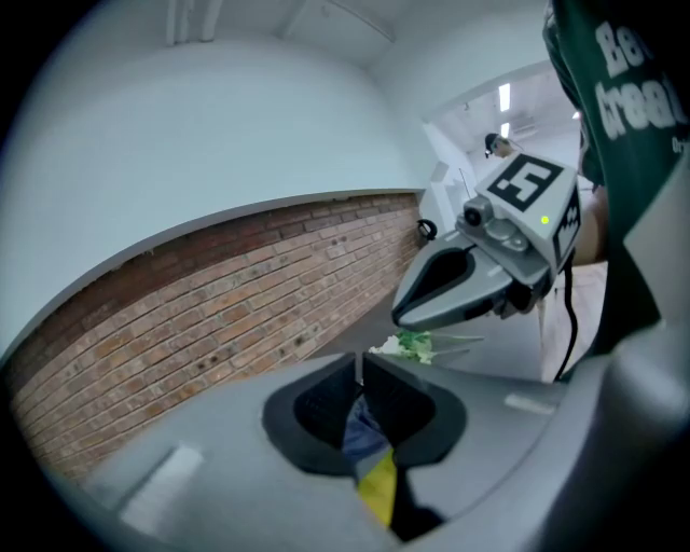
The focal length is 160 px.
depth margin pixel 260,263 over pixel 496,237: 20.7 in.
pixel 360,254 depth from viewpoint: 38.7 in.
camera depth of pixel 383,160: 39.1 in.
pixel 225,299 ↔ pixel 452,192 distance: 98.4 in.
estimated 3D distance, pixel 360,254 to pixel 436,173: 47.0 in.
